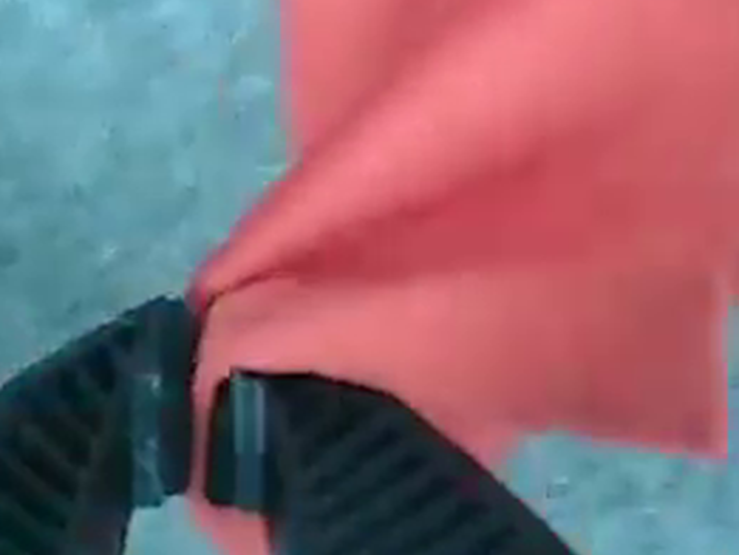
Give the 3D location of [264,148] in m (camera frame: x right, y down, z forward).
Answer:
(-0.018, -0.022, 0.214)

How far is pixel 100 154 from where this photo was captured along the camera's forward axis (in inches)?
8.26

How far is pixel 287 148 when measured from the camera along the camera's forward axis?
0.21 metres

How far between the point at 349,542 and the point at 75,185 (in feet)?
0.41

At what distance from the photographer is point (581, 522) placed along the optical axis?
265 mm

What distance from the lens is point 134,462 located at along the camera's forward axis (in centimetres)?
12.1

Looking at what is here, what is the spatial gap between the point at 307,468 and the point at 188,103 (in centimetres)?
10.9

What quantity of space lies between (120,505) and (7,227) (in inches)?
4.34

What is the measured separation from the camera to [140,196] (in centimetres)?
21.5

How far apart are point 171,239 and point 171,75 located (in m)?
0.03

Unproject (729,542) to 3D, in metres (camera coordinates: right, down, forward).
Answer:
(0.073, 0.053, 0.273)

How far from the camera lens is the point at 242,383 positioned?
0.13m

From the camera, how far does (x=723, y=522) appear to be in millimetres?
270

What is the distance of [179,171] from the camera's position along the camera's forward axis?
214 mm

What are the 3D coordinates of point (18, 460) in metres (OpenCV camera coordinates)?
(-0.029, 0.015, 0.107)

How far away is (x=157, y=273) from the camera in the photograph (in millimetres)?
222
